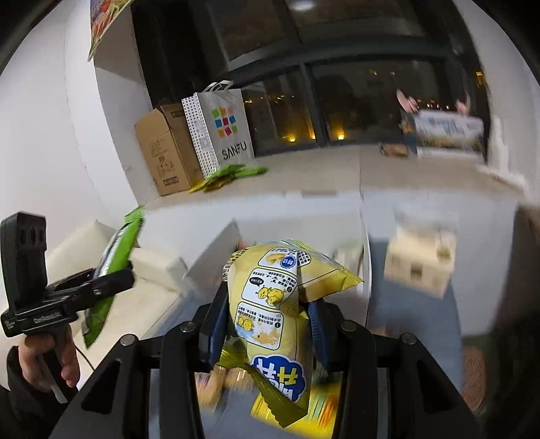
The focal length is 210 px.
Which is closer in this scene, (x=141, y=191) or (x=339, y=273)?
(x=339, y=273)

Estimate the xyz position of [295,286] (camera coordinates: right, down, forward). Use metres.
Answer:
(0.014, 0.025, 0.095)

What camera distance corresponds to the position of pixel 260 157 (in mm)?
1007

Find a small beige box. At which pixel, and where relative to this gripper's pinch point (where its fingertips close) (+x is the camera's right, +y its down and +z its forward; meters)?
(422, 260), offset (0.252, 0.007, 0.135)

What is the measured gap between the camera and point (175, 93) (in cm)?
91.5

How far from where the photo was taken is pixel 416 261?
0.901 ft

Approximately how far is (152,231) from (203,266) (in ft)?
2.192

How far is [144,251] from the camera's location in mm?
1008

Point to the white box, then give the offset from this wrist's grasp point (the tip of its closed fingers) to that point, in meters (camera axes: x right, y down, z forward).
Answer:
[216,257], offset (-0.099, 0.010, 0.274)

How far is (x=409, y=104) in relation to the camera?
1.787 ft

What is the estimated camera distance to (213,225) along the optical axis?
663 mm

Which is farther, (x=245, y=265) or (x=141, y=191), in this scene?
(x=141, y=191)

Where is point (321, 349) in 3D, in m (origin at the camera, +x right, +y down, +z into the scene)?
(0.022, 0.046, 0.071)

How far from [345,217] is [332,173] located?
8.54 inches

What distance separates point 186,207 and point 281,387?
0.678m

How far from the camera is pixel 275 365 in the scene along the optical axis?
79 mm

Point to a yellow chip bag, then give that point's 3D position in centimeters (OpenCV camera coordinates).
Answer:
(270, 297), at (0.2, 2.9, 8.9)

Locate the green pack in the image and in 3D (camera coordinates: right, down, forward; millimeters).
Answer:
[111, 257], at (-122, 19, 131)

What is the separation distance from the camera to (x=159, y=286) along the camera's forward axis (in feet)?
3.080

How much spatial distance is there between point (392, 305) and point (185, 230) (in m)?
0.707

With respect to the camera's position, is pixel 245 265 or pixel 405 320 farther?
pixel 405 320
